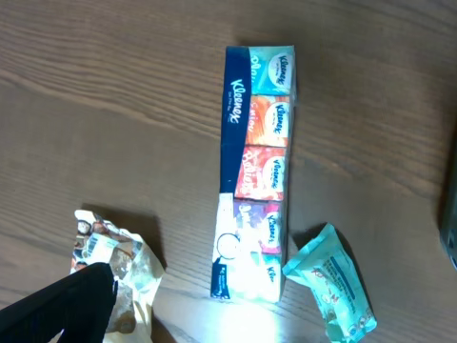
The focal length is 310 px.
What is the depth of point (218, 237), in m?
0.324
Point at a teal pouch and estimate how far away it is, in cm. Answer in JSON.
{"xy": [321, 270], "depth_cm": 31.9}
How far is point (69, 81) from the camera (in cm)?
39.9
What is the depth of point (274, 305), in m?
0.373
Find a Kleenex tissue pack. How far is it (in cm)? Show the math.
Position in the image: (260, 66)
Edges: (246, 298), (262, 47)
Span in pixels = sqrt((262 - 246)^2 + (298 - 47)^2) = 252 px
True span: about 26.2 cm
Distance from the camera = focal length * true span / span in pixels = 310 * 26.2 / 252 = 32.2 cm
